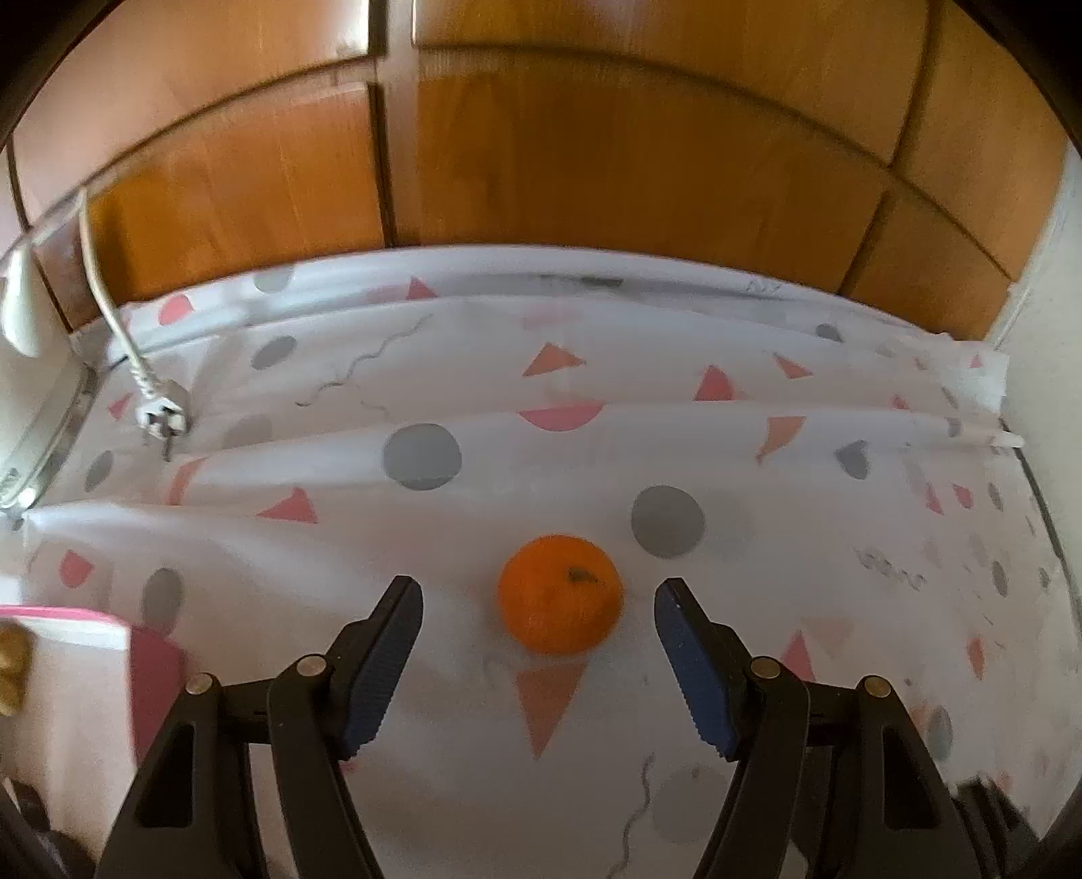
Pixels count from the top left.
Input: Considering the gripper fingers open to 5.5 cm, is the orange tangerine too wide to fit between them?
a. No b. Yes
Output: a
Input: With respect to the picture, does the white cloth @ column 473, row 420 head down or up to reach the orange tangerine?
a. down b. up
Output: a
